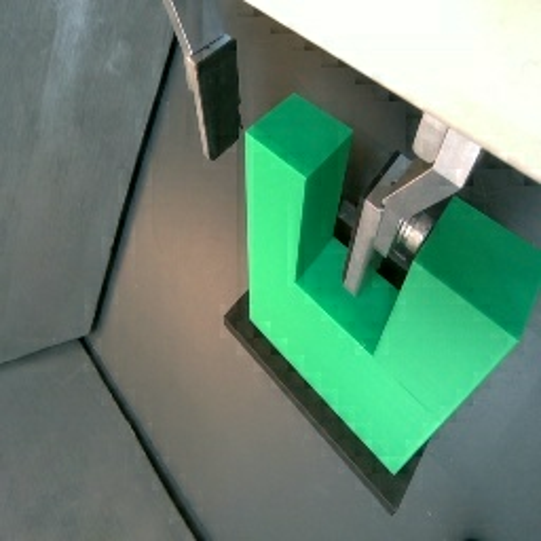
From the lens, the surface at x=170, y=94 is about 27.5 cm away.
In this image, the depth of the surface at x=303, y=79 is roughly 21.4 cm.
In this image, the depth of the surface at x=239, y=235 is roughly 24.2 cm.
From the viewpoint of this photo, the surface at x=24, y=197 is 28.3 cm away.
